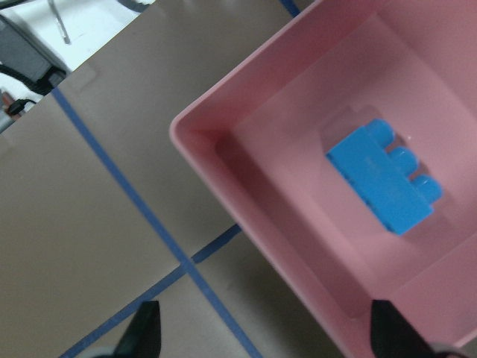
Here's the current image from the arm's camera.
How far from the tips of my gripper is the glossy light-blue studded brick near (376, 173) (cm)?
That's about 18.2 centimeters.
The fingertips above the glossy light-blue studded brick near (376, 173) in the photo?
No.
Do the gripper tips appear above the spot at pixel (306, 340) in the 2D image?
Yes.
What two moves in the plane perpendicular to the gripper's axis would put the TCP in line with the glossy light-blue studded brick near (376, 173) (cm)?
The gripper should go 10.3 centimeters right and 4.8 centimeters up.
